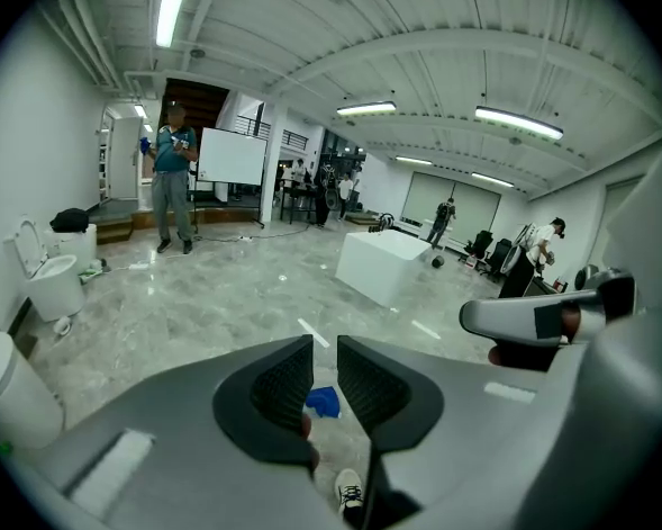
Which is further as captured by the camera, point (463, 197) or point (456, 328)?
point (463, 197)

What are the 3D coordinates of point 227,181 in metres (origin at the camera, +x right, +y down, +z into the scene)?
(-1.774, -1.415, 2.428)

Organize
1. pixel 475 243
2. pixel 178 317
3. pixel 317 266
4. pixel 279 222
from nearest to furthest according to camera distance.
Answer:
1. pixel 178 317
2. pixel 317 266
3. pixel 279 222
4. pixel 475 243

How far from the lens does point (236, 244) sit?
2218mm

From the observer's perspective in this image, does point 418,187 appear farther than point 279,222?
Yes

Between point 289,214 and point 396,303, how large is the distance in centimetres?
334.8

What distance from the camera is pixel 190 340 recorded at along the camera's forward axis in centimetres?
85.4

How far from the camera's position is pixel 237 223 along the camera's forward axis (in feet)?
10.057

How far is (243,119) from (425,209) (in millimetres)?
8818

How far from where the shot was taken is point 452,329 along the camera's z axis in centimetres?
153.2

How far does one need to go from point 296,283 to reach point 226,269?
30.56 inches

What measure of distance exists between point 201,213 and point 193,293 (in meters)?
2.154

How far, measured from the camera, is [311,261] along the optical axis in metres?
2.296

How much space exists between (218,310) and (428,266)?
363.2 cm

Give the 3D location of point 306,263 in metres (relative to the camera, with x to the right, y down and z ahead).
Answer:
(-0.324, -0.014, 2.201)

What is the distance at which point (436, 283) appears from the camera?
8.393ft

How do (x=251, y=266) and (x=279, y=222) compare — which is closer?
(x=251, y=266)

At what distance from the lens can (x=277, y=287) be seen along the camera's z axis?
5.250 ft

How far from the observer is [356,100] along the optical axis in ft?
7.799

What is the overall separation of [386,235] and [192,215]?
324.2cm

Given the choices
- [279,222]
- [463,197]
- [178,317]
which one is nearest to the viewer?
[178,317]

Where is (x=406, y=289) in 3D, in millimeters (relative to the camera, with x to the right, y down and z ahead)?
(992, 332, 2131)

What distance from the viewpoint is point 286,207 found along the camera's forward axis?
3894 millimetres
